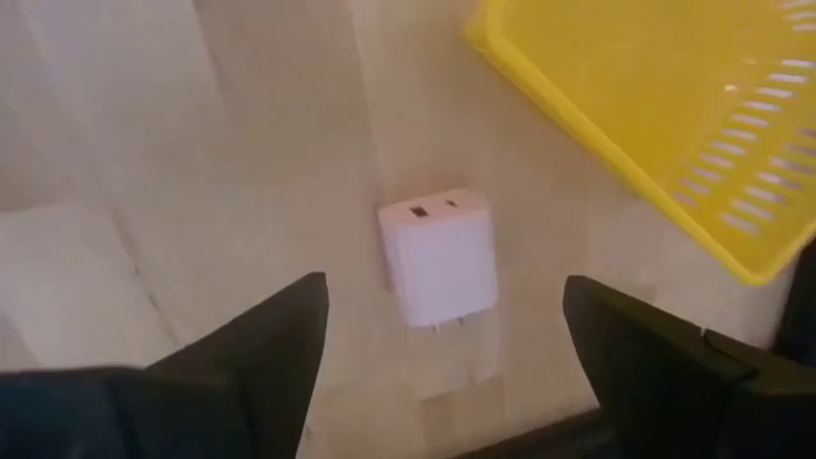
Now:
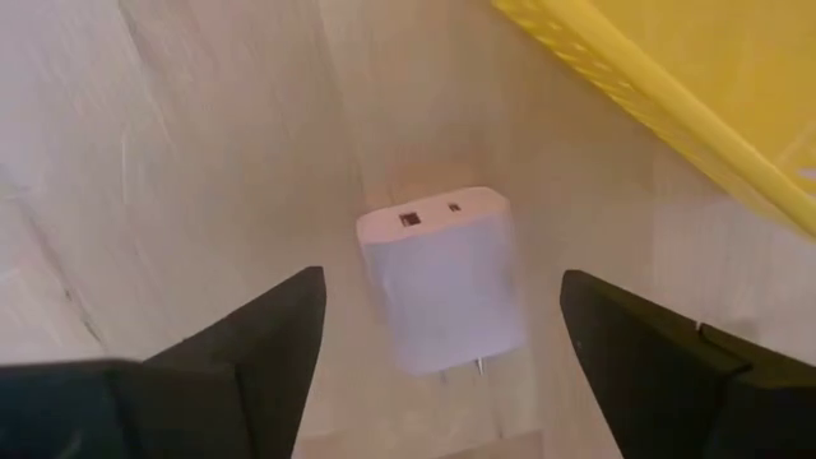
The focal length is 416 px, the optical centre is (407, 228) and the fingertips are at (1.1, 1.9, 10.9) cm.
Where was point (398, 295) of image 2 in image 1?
[412, 267]
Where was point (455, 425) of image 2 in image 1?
[439, 371]
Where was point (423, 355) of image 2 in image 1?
[425, 311]
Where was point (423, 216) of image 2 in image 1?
[429, 209]
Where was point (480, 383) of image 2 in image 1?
[460, 336]
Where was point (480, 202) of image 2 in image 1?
[469, 200]
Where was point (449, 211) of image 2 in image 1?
[448, 206]
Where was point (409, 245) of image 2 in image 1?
[423, 231]
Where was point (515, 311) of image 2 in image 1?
[490, 278]
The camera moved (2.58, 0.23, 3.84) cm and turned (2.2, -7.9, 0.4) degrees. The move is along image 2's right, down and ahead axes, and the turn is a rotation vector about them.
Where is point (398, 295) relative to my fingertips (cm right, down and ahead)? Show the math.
Same point in image 1: (412, 267)
Lens distortion: small
Without the rotation = (412, 267) rotated by (-2.2, 7.9, -0.4) degrees = (470, 284)
Shift in x = 470 - 398 = 72 px
Pixels from centre = 470 - 407 = 63 px
Depth = (focal length * move right - pixels from centre * move ahead) / shift = (416 * 2.58 - 63 * 3.84) / 72 = (1073.28 - 241.92) / 72 = 831.36 / 72 = 11.5 cm
Right of the camera = (x - centre x) * depth / focal length = (398 - 407) * 11.5 / 416 = -0.2 cm
Down from the camera = (y - centre y) * depth / focal length = (295 - 228) * 11.5 / 416 = 1.9 cm
Offset = (right, down, depth) - fingertips = (-0.2, 1.9, 11.5) - (1.1, 1.9, 10.9) = (-1.3, 0.0, 0.6) cm
If I closed now, would that point be between the fingertips? maybe
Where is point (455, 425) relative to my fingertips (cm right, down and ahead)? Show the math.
Same point in image 1: (439, 371)
Lens distortion: small
Without the rotation = (439, 371) rotated by (-2.2, 7.9, -0.4) degrees = (500, 392)
Shift in x = 500 - 455 = 45 px
Pixels from centre = 500 - 407 = 93 px
Depth = (focal length * move right - pixels from centre * move ahead) / shift = (416 * 2.58 - 93 * 3.84) / 45 = (1073.28 - 357.12) / 45 = 716.16 / 45 = 15.9 cm
Right of the camera = (x - centre x) * depth / focal length = (455 - 407) * 15.9 / 416 = 1.8 cm
Down from the camera = (y - centre y) * depth / focal length = (425 - 228) * 15.9 / 416 = 7.5 cm
Offset = (right, down, depth) - fingertips = (1.8, 7.5, 15.9) - (1.1, 1.9, 10.9) = (0.7, 5.6, 5.0) cm
If I closed now, would that point be between the fingertips? no
